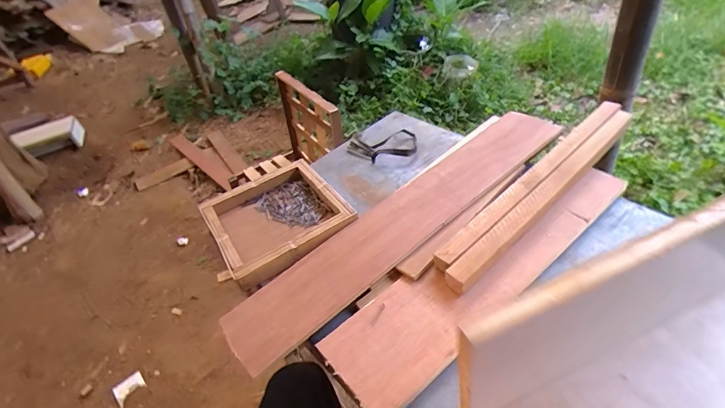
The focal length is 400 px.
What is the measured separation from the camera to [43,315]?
1.587m

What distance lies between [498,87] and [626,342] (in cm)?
206.0

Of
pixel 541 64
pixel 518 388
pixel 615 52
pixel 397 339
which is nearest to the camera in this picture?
pixel 518 388

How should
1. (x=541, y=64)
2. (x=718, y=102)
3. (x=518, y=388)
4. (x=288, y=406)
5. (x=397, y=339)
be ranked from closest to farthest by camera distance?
(x=518, y=388), (x=397, y=339), (x=288, y=406), (x=718, y=102), (x=541, y=64)

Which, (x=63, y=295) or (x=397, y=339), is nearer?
(x=397, y=339)

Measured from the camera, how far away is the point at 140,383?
1279 millimetres

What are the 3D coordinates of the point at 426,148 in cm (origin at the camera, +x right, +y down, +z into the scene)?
(13.8, -11.9, 87.1)

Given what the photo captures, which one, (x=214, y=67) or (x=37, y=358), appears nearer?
(x=37, y=358)

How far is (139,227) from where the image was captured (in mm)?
1914

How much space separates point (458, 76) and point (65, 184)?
2.373 meters

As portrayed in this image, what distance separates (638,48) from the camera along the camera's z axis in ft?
3.367

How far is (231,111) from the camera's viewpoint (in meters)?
2.574

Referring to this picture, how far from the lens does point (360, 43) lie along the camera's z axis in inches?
88.09

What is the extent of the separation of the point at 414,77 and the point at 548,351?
1.920 m

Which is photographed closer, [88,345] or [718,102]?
[88,345]

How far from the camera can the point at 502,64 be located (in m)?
2.491

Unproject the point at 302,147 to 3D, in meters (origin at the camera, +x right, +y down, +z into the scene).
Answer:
(-0.279, -0.263, 1.868)

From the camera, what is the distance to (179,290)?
5.091 ft

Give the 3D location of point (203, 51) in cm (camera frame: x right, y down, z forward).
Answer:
(-94.4, -90.6, 238.6)

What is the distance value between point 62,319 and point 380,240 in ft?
5.074

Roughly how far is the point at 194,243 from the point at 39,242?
2.977 ft

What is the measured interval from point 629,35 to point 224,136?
87.85 inches

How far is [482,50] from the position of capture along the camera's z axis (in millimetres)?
2600
